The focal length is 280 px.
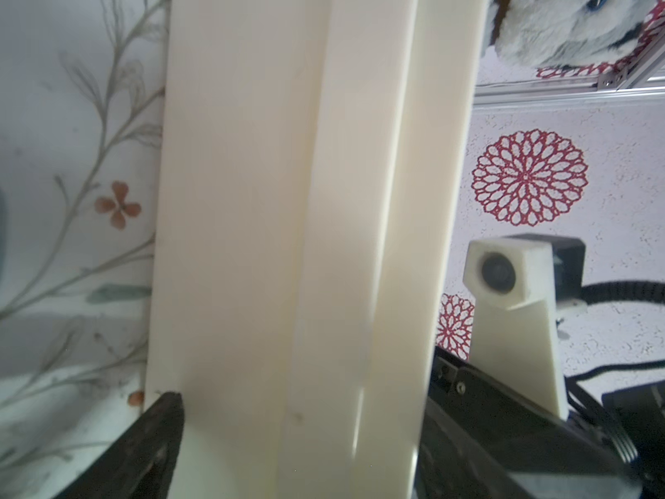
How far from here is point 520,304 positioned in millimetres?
141

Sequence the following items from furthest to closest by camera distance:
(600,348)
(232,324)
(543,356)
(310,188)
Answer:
1. (600,348)
2. (543,356)
3. (232,324)
4. (310,188)

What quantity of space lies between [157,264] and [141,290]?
1.6cm

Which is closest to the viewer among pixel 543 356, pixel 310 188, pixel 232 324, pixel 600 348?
pixel 310 188

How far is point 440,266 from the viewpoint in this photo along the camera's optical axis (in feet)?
0.209

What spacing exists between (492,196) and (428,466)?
2.378ft

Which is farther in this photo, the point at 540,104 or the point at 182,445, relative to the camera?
the point at 540,104

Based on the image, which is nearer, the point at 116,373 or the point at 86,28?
the point at 86,28

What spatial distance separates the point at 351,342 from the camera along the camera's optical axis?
0.221 feet

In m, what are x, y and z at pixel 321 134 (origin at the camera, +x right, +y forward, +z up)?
(-0.003, 0.059, 0.023)

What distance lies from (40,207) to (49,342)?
0.121 feet

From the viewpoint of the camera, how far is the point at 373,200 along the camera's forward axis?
0.196 feet

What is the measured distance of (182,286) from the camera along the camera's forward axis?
8.7cm

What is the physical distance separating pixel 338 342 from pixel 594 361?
30.28 inches

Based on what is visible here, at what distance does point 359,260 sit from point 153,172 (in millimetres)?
83

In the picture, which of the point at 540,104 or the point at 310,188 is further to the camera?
the point at 540,104

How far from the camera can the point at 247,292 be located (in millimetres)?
77

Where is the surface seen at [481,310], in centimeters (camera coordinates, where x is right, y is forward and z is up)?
(8.2, 16.7, -3.2)

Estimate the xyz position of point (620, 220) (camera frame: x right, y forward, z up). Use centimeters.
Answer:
(57.0, 63.6, 5.5)

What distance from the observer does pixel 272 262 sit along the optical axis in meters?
0.072

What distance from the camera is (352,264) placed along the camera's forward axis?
6.3 cm

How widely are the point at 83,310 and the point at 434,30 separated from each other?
0.116 m

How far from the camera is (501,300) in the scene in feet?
0.481
